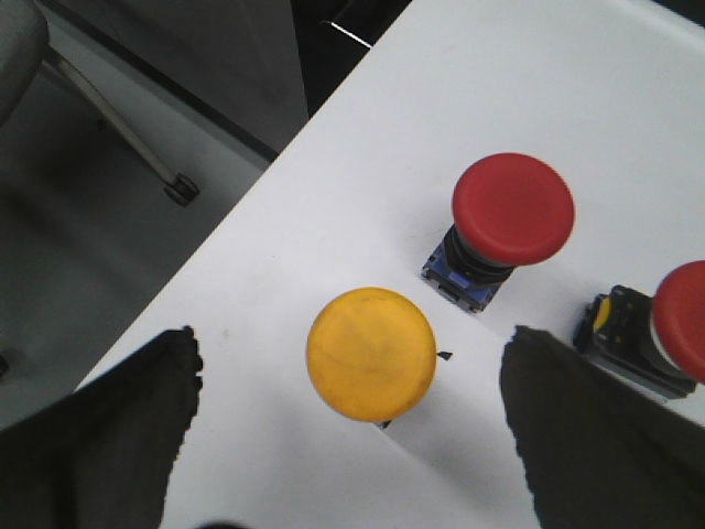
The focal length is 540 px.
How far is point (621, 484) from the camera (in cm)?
7.5
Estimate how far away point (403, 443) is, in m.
0.218
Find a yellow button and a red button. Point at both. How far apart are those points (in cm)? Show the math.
Yellow button: at (370, 357), depth ≈ 15.6 cm
Red button: at (512, 203), depth ≈ 17.1 cm
Offset in the image plane ≈ 6.4 cm
Depth offset = 17.1 - 15.6 = 1.5 cm
Straight-line distance = √(offset in the image plane² + depth offset²) = √(6.4² + 1.5²) = 6.6 cm
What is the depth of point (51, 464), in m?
0.065
